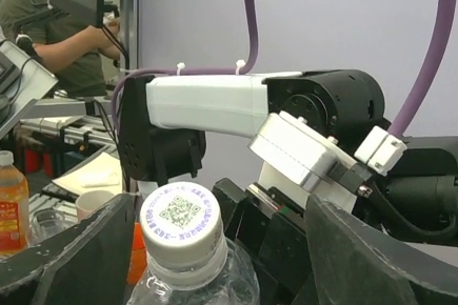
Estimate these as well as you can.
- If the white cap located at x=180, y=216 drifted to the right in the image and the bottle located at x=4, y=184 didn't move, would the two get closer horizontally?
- no
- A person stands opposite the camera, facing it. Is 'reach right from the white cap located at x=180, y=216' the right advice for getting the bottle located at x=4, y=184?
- yes
